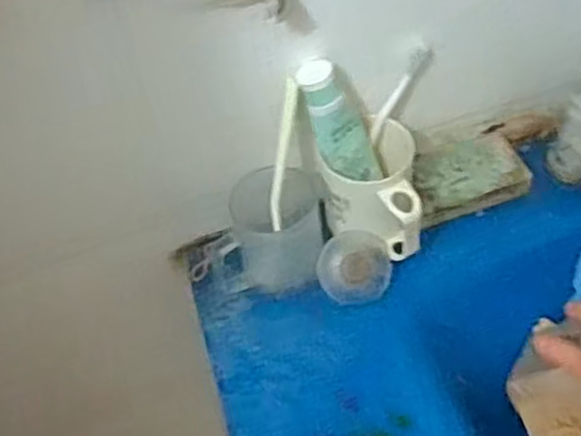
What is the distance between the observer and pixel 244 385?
1.959 feet

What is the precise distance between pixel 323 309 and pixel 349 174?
0.117 m

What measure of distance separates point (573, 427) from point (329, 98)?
319 mm

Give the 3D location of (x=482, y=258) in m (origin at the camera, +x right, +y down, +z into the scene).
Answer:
(0.182, 0.037, 0.680)

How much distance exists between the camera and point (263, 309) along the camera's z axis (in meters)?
0.631

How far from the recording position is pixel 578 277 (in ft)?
2.273

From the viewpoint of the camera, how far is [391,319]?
2.050 feet

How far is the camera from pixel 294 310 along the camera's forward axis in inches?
24.84

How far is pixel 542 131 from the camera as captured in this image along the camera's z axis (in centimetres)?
71.9

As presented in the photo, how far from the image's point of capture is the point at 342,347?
613 millimetres

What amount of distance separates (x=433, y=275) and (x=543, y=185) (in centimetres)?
15.0

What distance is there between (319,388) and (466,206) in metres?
0.216

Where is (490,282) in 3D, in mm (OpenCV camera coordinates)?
(189, 59, 680)

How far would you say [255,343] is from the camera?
616 mm

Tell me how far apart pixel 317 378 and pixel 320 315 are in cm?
5.4

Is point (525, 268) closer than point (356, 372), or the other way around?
point (356, 372)

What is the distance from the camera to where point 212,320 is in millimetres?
637

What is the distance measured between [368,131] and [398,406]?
22.6 centimetres

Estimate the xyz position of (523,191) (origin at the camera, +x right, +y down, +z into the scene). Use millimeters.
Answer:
(225, -25, 683)
